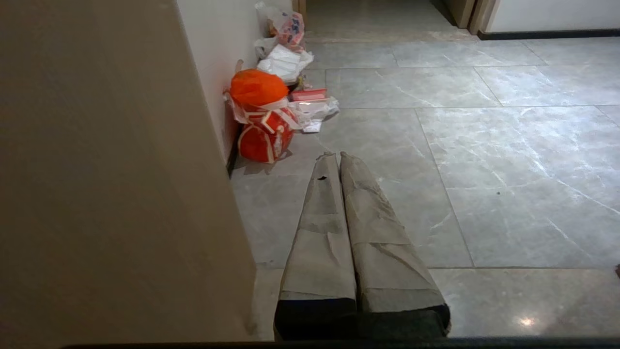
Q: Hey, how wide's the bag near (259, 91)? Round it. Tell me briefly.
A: Around 20 cm, I'd say.
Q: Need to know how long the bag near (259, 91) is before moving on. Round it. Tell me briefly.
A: Probably 34 cm.
